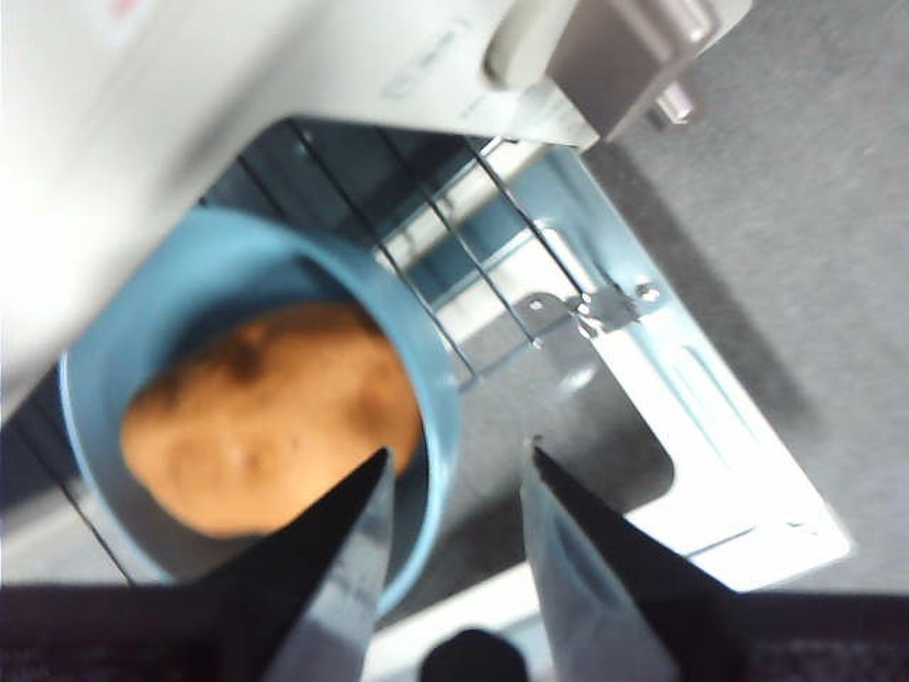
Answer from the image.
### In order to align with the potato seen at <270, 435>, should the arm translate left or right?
left

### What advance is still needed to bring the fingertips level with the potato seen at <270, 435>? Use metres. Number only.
0.028

